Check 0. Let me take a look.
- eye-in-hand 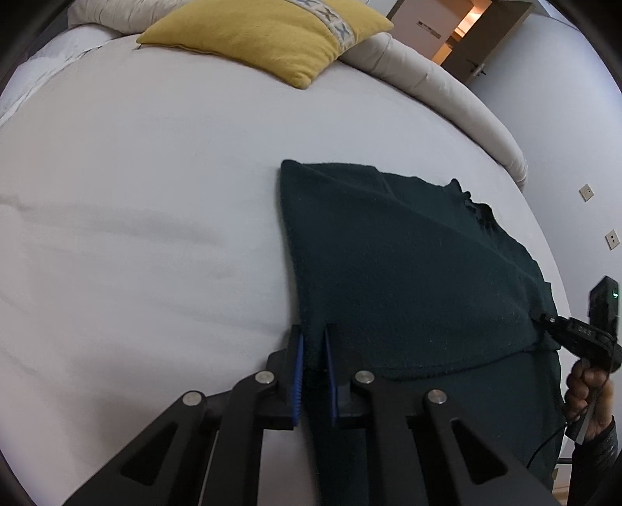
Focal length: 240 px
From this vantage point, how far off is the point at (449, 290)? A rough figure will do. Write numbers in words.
Sixteen centimetres.
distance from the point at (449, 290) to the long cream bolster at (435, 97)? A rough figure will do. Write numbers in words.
Sixty-six centimetres.
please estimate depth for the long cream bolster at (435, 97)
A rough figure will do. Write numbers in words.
Forty-eight centimetres.
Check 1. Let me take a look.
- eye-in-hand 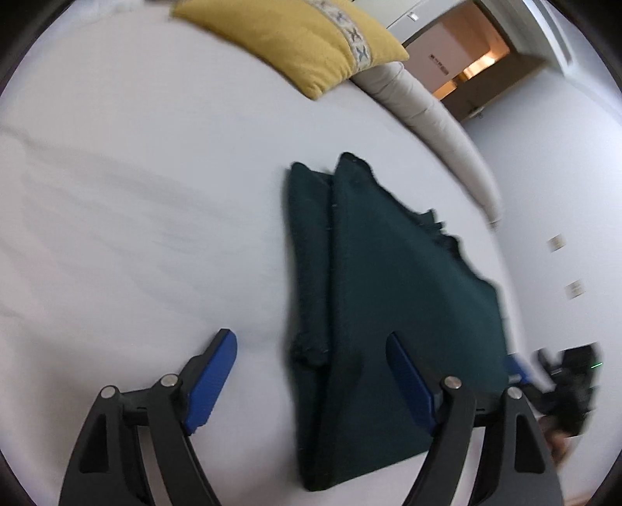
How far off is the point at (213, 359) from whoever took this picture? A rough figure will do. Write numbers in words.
Nine centimetres.
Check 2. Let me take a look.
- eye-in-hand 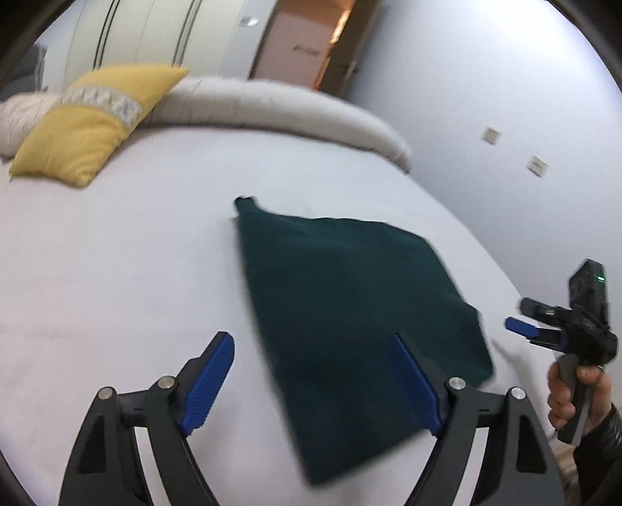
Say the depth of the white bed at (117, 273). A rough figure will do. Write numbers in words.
Twenty centimetres.
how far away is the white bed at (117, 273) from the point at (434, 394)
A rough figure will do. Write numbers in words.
Twenty-nine centimetres.
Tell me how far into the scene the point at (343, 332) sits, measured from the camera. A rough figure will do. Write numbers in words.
Twenty centimetres.
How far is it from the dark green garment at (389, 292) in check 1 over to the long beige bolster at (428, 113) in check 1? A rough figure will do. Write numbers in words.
Sixty-seven centimetres.
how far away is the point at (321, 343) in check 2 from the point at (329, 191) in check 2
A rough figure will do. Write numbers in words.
Thirty-four centimetres.
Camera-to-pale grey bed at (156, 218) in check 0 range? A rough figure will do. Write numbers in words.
Twelve centimetres.
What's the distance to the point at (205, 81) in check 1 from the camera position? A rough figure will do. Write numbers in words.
Eighteen centimetres.
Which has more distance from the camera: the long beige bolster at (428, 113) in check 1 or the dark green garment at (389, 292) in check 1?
The long beige bolster.
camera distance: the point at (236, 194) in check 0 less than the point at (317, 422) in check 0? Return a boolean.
False
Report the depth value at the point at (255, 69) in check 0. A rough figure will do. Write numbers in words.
Twenty-six centimetres.
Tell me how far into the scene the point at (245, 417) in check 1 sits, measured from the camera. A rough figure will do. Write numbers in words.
Ten centimetres.
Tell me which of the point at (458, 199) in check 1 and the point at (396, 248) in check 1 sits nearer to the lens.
The point at (396, 248) in check 1.
